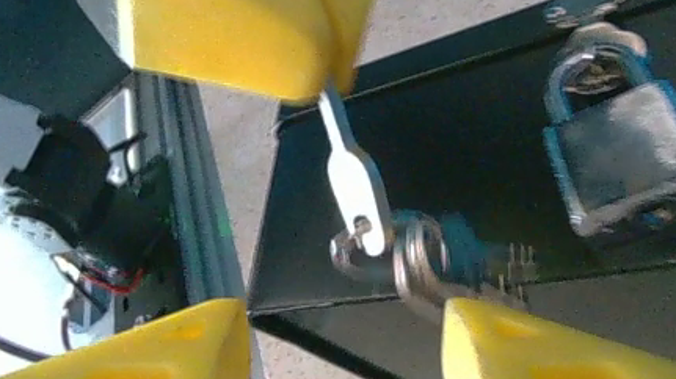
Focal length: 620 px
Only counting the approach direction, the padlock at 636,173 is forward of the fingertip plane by 4 centimeters.
